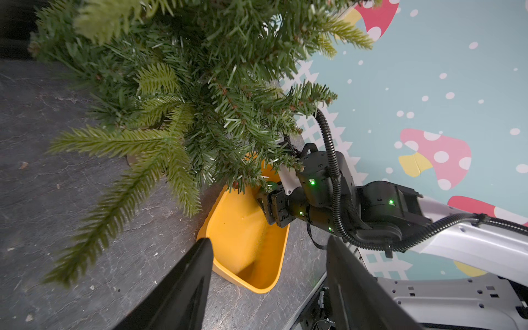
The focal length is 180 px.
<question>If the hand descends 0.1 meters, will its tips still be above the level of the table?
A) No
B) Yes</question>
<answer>B)</answer>
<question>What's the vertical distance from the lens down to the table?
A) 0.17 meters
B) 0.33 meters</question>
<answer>B)</answer>
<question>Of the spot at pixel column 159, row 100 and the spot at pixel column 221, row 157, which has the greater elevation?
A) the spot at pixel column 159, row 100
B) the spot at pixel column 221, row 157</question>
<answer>B)</answer>
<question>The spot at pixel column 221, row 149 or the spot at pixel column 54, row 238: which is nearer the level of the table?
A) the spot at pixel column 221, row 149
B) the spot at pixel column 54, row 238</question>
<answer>B)</answer>
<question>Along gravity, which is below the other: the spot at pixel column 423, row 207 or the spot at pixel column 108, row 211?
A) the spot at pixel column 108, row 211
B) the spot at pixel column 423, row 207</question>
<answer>A)</answer>
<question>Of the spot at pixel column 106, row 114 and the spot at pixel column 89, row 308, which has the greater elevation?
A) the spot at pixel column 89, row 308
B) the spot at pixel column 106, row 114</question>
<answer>B)</answer>
